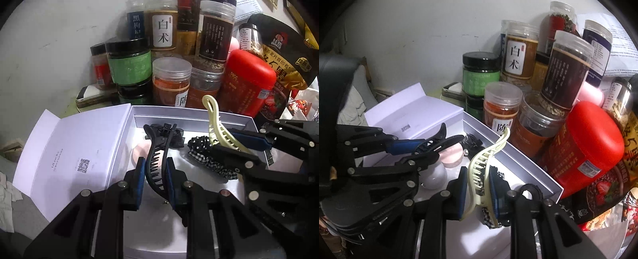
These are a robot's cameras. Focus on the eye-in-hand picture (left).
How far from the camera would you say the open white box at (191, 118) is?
approximately 199 mm
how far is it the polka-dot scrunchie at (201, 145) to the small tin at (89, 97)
approximately 255 mm
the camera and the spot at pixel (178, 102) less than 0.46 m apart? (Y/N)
Y
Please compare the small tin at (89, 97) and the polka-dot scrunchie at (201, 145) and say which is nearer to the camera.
the polka-dot scrunchie
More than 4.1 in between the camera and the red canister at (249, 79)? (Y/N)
Y
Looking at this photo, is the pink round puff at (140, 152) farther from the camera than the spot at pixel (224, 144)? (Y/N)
Y
